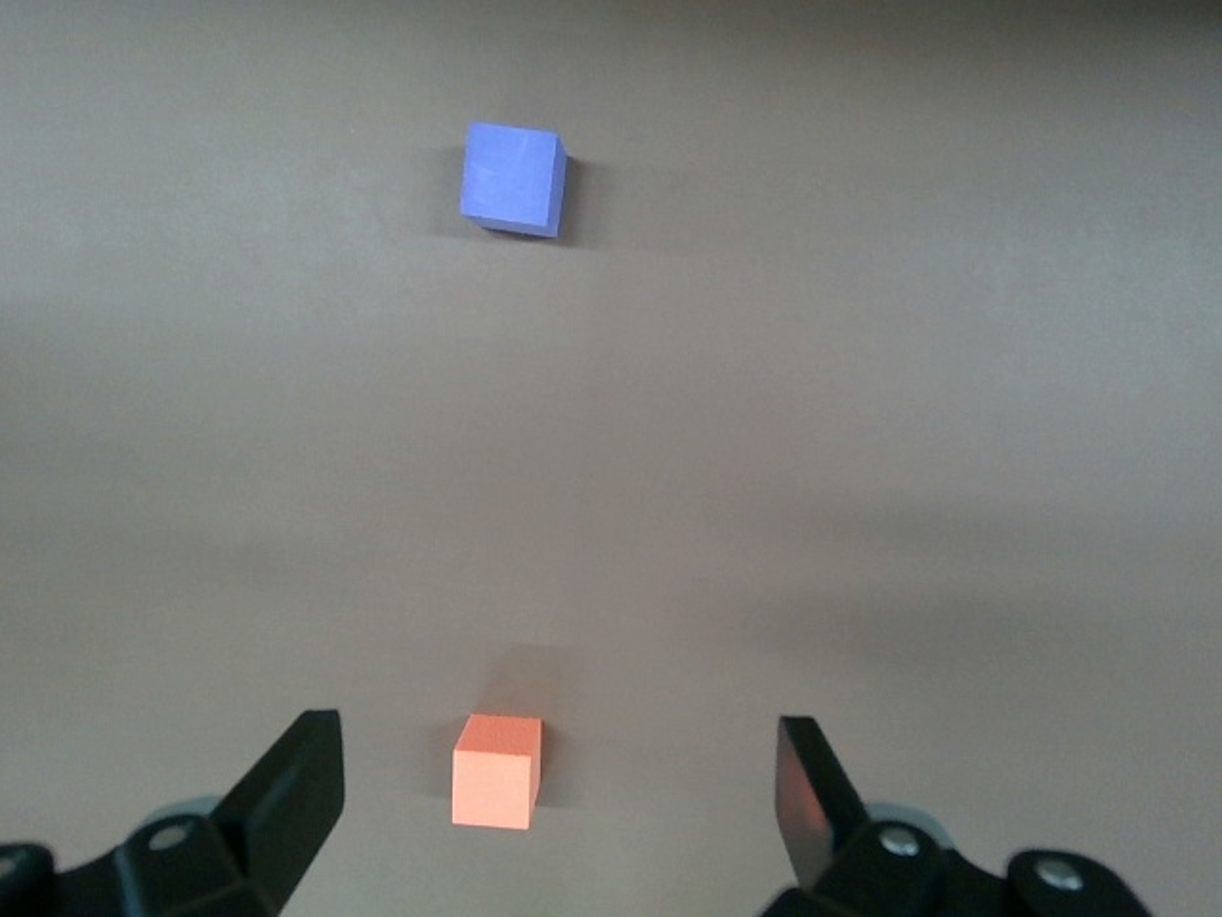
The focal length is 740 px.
> In OpenGL-style texture coordinates with v = 0 at the bottom of the image, which has the smaller v, the orange block at [499, 753] or the blue block at [516, 163]?
the orange block
> Measuring in pixels up from the bottom edge of the photo, is the orange block at [499, 753] at a greater height than the blue block at [516, 163]?
no
